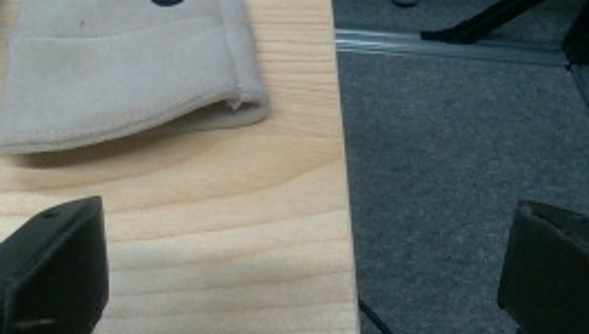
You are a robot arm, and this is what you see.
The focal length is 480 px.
Looking at this photo, would you say the surface at (298, 90) is nearer to the camera than the surface at (450, 43)? Answer: Yes.
Looking at this photo, would you say the surface at (361, 30) is nearer to the camera than the surface at (47, 228)? Answer: No.
Looking at this photo, would you say the surface at (401, 181) is nearer to the camera than the surface at (96, 279)? Answer: No.
Along the viewing direction, how far away is the surface at (483, 96) (cm)? Answer: 119.8 centimetres.
Please determine how far apart the surface at (401, 181) and the surface at (298, 90) are. Give it in cm. Answer: 84.7 centimetres.
